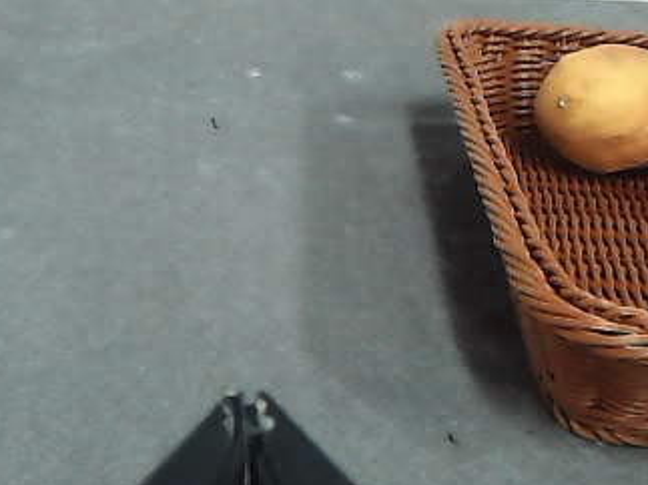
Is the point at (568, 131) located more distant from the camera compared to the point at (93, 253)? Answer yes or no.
Yes
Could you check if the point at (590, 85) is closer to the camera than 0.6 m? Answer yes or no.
Yes
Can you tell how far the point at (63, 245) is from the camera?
0.386 m
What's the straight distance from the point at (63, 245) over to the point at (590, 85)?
0.255 m
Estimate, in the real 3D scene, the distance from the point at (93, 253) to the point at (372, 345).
0.126 m
